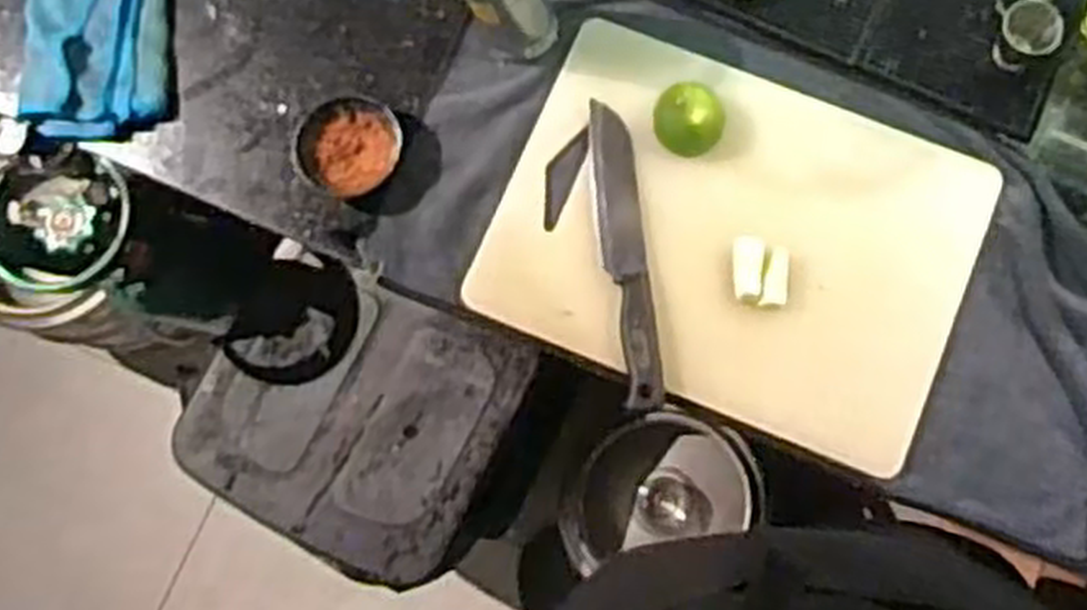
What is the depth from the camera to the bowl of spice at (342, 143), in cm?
83.2
